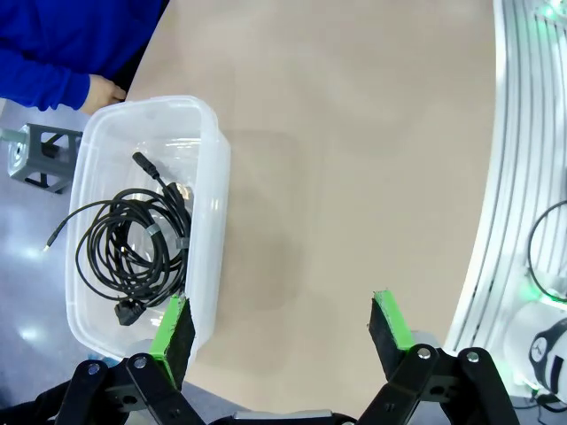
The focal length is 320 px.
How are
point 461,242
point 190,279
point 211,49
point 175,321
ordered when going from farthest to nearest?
point 211,49, point 461,242, point 190,279, point 175,321

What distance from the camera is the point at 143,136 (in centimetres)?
45.3

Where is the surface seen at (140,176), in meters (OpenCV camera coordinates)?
(-0.223, -0.066, 0.468)

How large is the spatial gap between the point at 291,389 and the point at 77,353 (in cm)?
190.8

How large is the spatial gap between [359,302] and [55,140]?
202.5 centimetres

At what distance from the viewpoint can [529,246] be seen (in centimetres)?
45.9

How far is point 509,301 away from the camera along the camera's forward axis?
46.7 centimetres

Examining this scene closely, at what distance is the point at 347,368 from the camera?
0.389 metres

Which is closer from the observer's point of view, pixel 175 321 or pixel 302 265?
pixel 175 321

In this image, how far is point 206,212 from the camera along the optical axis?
1.140ft

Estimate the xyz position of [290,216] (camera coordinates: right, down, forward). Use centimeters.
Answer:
(1.0, -0.3, 42.4)

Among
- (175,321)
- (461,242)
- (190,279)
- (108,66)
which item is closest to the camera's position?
(175,321)

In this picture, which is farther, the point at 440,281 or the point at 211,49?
the point at 211,49

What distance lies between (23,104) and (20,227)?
198.9cm

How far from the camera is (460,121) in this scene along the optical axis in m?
0.376

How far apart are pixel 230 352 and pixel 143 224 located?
0.714 feet

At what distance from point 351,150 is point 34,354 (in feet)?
8.705

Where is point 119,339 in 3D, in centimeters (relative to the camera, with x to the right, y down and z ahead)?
(-24.5, 18.1, 41.4)

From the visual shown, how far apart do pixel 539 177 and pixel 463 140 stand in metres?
0.260

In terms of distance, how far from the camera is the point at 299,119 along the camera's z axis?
43.0 cm

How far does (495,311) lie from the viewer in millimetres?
474

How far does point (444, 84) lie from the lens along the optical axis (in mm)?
384

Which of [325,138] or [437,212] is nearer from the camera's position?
[437,212]
